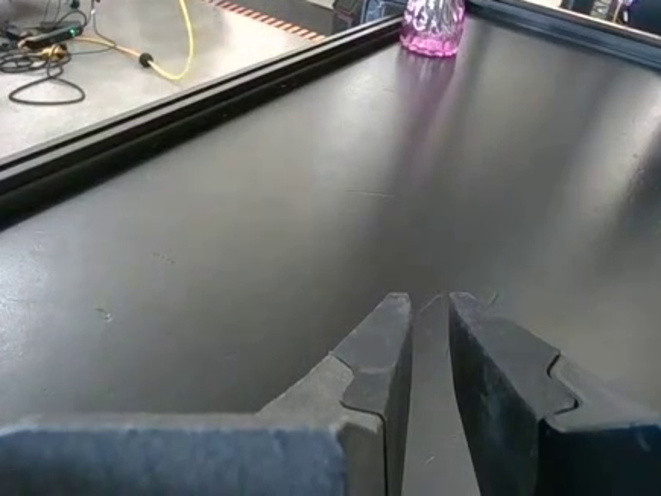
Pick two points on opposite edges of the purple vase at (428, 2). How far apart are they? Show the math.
Real span: about 5.6 cm
Opposite edges: (409, 2), (462, 2)
Apparent span = 462 - 409 = 53 px
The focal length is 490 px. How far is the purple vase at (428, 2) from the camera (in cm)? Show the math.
Depth = focal length * real span / apparent span = 490 * 5.6 / 53 = 51.8 cm
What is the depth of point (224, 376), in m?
0.21
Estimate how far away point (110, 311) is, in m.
0.22
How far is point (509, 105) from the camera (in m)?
0.46
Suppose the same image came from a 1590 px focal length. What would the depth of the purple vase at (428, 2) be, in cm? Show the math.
Depth = focal length * real span / apparent span = 1590 * 5.6 / 53 = 168.0 cm
